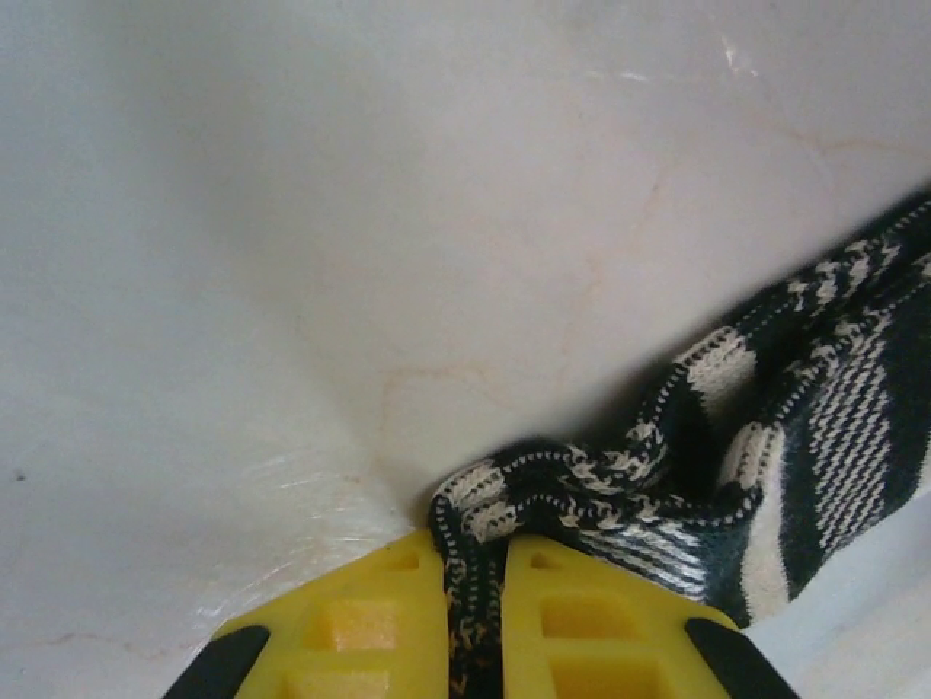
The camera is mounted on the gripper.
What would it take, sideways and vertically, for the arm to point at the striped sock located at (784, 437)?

right 5.0 centimetres and up 1.9 centimetres

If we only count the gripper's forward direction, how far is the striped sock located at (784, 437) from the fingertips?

0.9 centimetres

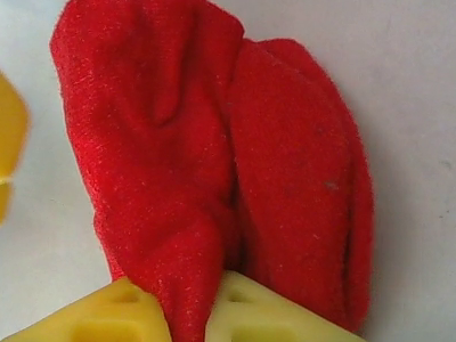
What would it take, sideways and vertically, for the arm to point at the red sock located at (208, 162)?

right 0.3 centimetres and up 3.1 centimetres

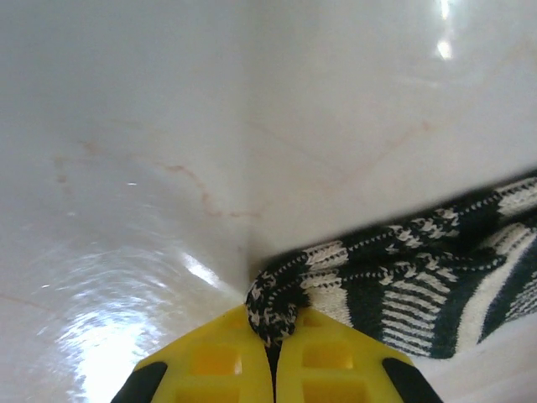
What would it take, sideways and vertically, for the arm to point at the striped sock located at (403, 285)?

right 3.3 centimetres and up 1.5 centimetres

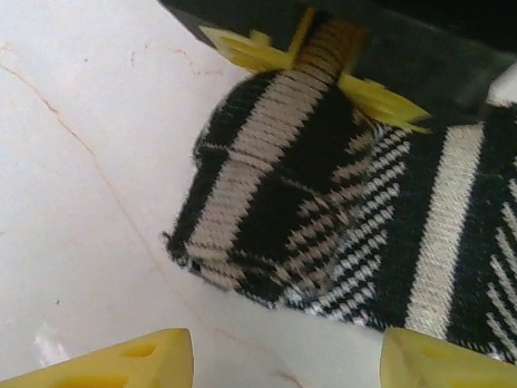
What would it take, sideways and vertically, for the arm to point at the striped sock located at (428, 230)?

right 4.0 centimetres and up 0.9 centimetres

